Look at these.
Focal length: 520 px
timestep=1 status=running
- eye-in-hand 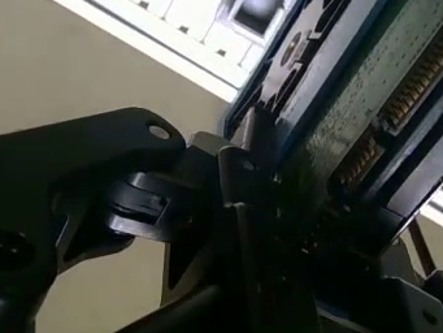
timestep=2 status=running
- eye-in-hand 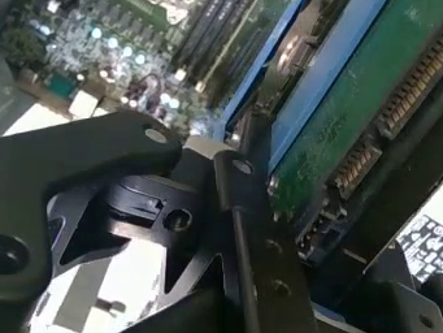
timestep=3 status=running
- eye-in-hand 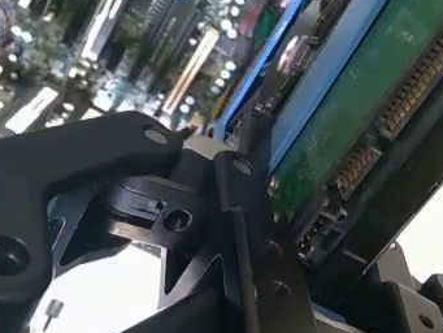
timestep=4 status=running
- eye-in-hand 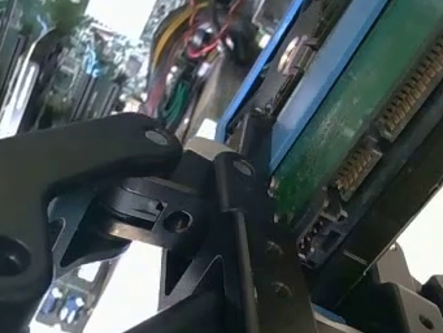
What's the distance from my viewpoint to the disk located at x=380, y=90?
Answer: Roughly 10.4 cm.
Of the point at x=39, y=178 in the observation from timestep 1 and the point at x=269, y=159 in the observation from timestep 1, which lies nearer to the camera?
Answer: The point at x=39, y=178 in the observation from timestep 1.
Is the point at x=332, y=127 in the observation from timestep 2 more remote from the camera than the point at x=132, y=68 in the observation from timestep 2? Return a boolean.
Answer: False
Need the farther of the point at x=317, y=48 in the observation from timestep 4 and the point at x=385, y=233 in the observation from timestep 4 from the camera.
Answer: The point at x=317, y=48 in the observation from timestep 4.
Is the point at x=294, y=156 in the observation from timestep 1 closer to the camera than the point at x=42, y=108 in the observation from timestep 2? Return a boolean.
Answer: True
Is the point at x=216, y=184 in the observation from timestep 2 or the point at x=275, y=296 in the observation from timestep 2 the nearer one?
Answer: The point at x=275, y=296 in the observation from timestep 2.
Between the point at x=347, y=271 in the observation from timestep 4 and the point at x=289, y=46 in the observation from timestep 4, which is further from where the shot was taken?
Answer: The point at x=289, y=46 in the observation from timestep 4.
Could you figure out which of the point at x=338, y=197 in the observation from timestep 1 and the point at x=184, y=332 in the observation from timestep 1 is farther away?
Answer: The point at x=338, y=197 in the observation from timestep 1.
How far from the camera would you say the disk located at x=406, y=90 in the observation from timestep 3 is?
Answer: Roughly 9.8 cm.
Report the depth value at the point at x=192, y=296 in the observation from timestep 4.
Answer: Roughly 8.6 cm.
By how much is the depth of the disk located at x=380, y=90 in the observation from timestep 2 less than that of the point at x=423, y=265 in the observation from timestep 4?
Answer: 45.8 cm.
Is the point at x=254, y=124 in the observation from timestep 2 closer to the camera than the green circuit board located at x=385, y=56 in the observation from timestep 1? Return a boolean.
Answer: False
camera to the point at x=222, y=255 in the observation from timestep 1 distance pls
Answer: Roughly 9.4 cm.
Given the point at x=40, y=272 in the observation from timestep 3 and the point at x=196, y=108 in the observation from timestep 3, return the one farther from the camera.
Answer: The point at x=196, y=108 in the observation from timestep 3.
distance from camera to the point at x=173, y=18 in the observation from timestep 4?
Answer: Roughly 36.4 cm.
